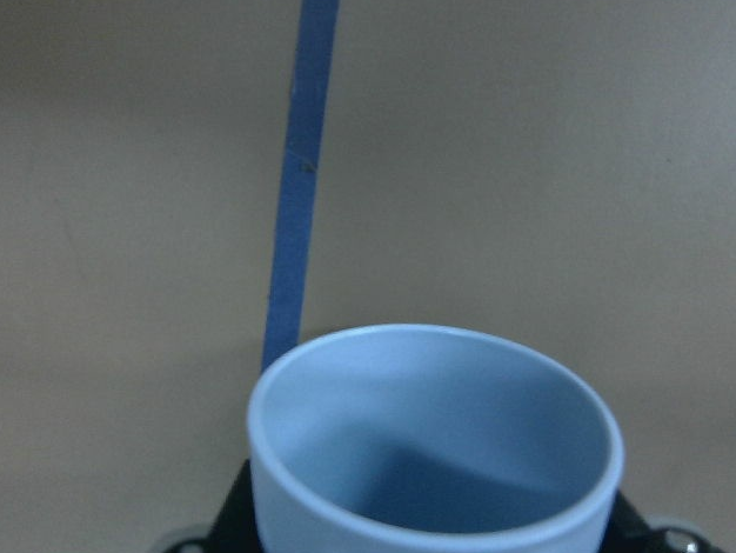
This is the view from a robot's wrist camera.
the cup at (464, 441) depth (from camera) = 0.156 m
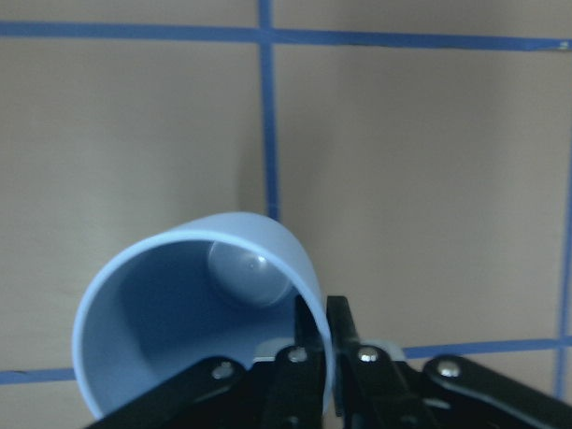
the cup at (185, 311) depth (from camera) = 0.209 m
